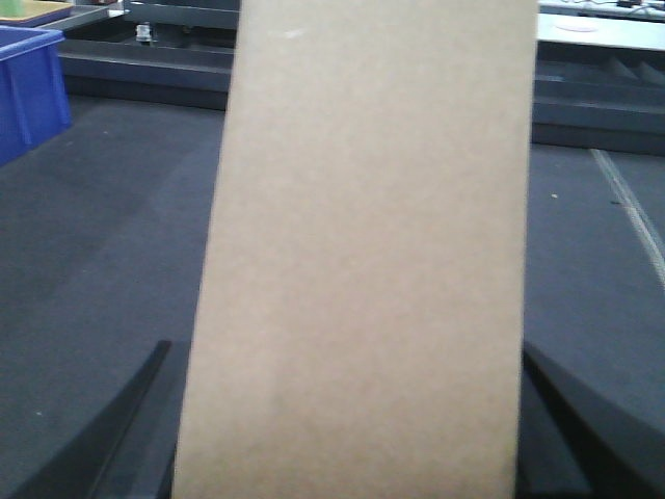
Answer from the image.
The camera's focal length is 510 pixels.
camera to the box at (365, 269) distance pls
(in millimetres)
82 millimeters
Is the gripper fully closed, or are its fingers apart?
The gripper is not fully closed; its dark fingers are apart, on either side of the tan object.
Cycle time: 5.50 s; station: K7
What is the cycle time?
The cycle time is 5.50 s.
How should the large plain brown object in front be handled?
Grip it gently by its sides.
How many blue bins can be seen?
There is one blue bin in view.
